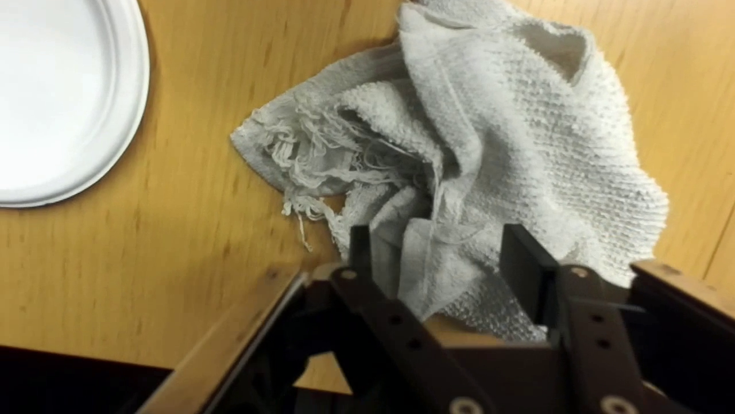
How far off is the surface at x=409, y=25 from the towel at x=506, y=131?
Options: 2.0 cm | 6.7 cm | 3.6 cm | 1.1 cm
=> 6.7 cm
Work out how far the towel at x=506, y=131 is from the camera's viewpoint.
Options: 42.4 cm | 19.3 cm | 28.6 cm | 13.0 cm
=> 19.3 cm
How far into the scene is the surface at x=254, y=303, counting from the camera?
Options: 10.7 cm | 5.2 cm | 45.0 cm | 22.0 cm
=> 10.7 cm
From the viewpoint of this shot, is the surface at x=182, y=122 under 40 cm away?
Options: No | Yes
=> Yes
